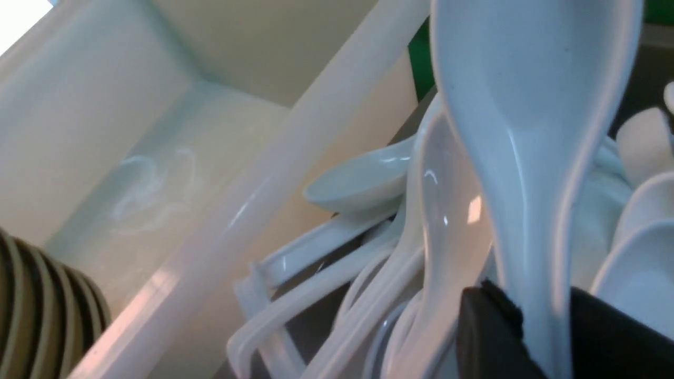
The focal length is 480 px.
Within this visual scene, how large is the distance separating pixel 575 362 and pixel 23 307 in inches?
9.65

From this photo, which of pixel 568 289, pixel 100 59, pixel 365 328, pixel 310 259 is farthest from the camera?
pixel 100 59

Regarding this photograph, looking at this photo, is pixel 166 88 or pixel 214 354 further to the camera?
pixel 166 88

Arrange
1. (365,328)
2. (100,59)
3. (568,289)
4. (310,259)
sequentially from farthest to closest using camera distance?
1. (100,59)
2. (310,259)
3. (365,328)
4. (568,289)

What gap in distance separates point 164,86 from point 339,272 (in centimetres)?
34.9

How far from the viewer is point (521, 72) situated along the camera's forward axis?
0.359 ft

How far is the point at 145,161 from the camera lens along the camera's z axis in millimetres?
472

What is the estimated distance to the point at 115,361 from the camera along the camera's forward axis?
0.18 meters

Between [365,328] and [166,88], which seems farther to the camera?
[166,88]

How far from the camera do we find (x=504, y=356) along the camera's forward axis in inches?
3.24

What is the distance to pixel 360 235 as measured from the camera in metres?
0.23

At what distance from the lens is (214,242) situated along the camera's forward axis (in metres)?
0.20

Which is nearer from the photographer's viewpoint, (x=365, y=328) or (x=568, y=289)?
(x=568, y=289)

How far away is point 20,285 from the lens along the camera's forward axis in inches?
9.25

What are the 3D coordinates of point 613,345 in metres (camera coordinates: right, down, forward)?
(0.047, 0.026, 0.085)

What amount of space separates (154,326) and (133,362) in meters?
0.02

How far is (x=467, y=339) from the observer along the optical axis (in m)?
0.09

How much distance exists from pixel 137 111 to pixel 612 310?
460mm

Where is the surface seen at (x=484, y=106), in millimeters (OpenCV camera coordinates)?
(32, -21, 111)

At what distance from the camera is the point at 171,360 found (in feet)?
0.73

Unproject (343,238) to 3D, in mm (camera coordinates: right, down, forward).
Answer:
(-2, 19, 224)
